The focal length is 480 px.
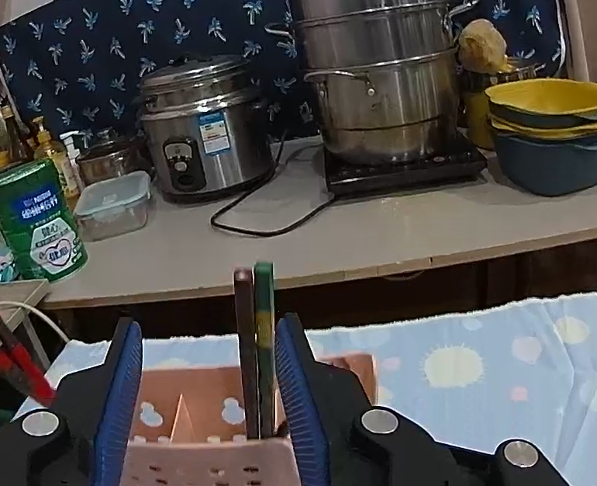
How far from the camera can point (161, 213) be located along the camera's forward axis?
0.918 meters

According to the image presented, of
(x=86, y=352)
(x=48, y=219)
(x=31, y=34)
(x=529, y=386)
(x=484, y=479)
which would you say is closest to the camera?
(x=484, y=479)

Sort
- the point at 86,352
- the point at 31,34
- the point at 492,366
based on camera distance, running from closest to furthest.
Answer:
the point at 492,366 → the point at 86,352 → the point at 31,34

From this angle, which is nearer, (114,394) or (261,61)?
(114,394)

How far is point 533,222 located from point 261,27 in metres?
0.741

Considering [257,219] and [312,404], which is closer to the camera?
[312,404]

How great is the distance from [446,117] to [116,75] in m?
0.811

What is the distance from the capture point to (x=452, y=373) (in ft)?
1.479

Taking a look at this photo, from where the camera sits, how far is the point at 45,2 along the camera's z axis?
3.562 ft

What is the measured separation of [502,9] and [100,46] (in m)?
0.975

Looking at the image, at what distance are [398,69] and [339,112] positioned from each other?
0.415 feet

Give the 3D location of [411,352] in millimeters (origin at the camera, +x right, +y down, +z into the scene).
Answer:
(121, 114, 491)

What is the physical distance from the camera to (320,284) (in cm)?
63.3

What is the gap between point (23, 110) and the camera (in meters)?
1.140

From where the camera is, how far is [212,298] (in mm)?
689

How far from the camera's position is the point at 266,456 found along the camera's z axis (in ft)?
0.797

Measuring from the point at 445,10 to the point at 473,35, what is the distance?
0.138 m

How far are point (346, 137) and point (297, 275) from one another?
0.298 m

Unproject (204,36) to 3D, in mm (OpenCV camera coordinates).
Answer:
(-210, -487, 1044)

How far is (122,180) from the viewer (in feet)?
3.074

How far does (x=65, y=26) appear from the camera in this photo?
40.62 inches

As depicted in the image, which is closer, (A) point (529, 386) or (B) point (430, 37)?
(A) point (529, 386)

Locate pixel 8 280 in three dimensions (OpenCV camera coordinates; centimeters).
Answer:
(-48.1, 7.0, 69.9)
